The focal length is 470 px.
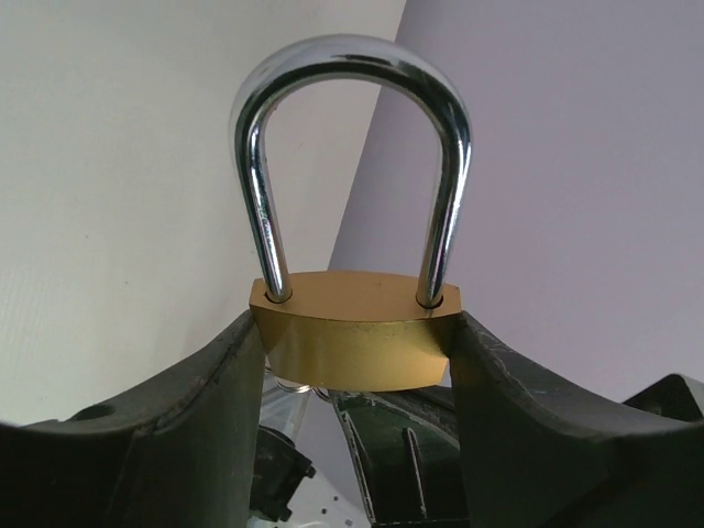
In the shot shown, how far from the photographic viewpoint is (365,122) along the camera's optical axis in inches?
27.65

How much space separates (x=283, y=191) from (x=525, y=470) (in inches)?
20.56

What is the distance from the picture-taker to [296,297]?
0.128 meters

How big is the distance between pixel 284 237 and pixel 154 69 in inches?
10.88

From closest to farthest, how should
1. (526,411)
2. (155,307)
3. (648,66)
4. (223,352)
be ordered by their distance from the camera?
(526,411) → (223,352) → (155,307) → (648,66)

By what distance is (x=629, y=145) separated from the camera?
0.639 meters

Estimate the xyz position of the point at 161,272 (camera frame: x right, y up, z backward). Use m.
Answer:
(-0.176, -0.008, -0.441)

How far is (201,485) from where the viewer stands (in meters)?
0.082

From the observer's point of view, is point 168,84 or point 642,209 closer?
point 168,84

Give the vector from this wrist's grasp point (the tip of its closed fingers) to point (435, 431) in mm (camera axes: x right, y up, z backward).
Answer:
(29, -46, -30)

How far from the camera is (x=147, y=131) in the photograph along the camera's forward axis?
377 mm

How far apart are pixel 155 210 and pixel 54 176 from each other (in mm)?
94

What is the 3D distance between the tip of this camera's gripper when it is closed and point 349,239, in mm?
647

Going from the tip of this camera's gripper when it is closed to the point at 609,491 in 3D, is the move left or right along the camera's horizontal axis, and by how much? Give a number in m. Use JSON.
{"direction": "right", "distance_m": 0.028}

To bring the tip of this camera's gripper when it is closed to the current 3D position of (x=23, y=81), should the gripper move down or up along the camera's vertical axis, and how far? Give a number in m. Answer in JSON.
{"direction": "up", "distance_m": 0.128}

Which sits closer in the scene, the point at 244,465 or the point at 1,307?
the point at 244,465

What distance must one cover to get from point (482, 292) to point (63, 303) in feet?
1.807

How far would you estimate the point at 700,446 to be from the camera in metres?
0.040

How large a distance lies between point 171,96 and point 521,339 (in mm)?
567

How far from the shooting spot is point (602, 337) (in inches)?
25.89

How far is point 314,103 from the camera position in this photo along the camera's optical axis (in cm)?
56.9

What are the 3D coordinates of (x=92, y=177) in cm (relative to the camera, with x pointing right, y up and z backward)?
(-18.9, 6.3, -34.9)

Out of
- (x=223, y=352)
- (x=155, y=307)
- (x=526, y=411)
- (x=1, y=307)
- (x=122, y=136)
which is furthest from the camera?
(x=155, y=307)

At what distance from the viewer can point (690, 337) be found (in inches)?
24.31

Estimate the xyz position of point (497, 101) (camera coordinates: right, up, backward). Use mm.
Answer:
(219, 244, -703)

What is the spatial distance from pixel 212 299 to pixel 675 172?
24.33 inches
